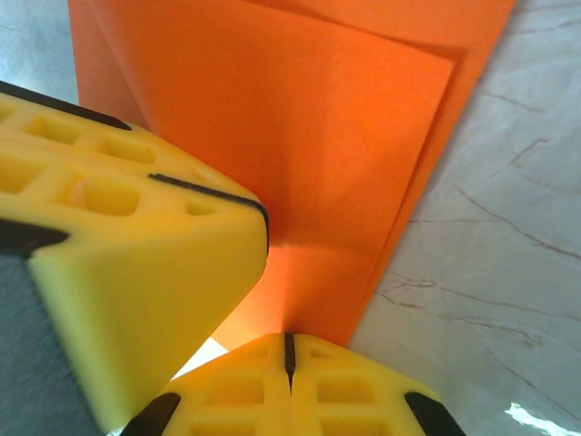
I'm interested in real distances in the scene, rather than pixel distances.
Next, the distance between the point at (353, 302) and the point at (260, 370).
Answer: ~2.3 cm
What is the distance between the camera and the point at (353, 302)?
Answer: ~7.5 cm
So which is further, the point at (326, 330) or the point at (556, 286)?
Answer: the point at (326, 330)
Using depth, how far is the point at (556, 286) from the point at (258, 382)?
Answer: ~5.4 cm
Can you tell if the point at (258, 382) is more than 3.8 cm away from the camera? Answer yes or no.
Answer: yes
Work out how far the point at (231, 30) is from the camera's viewpoint.
Answer: ~6.2 cm
What's the camera's distance to the point at (260, 370)?
Answer: ~7.2 cm
Give me the depth of the point at (432, 287).
Answer: ~6.5 cm
